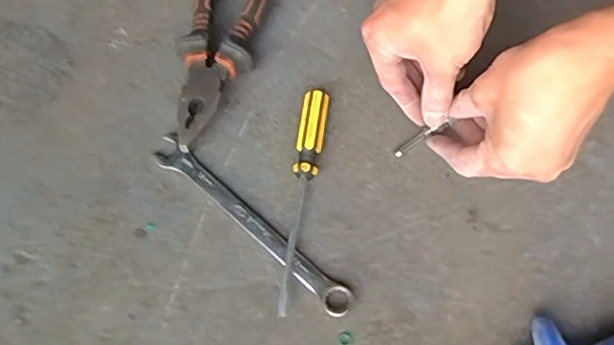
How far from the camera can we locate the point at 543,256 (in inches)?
15.53

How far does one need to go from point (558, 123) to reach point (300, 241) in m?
0.184

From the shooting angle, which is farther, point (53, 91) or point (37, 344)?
point (53, 91)

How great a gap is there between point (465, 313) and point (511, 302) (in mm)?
33

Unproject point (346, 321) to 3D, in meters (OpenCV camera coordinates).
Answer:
(0.027, 0.101, 0.380)

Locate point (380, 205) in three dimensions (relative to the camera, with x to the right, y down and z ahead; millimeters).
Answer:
(54, 24, 407)

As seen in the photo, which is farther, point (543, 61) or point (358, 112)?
point (358, 112)

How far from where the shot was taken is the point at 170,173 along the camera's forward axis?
1.353 ft

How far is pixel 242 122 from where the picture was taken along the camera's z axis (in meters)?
0.428

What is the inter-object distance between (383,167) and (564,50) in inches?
5.97

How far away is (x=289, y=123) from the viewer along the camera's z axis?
0.428 metres

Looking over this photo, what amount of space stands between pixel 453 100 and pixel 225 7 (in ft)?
0.690

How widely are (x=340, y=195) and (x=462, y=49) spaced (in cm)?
13.3

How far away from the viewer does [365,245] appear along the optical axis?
398 millimetres

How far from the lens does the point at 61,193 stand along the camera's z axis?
16.05 inches

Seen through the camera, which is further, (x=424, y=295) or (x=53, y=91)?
(x=53, y=91)

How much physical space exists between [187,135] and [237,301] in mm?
122

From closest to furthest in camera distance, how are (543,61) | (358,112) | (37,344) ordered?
(543,61)
(37,344)
(358,112)

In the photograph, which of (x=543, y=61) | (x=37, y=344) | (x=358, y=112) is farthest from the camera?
(x=358, y=112)

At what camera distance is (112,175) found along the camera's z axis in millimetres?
412

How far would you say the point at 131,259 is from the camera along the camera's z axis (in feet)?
1.283

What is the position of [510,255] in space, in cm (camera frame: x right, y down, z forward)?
(14.5, 5.9, 39.7)

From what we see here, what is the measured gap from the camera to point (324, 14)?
18.27 inches
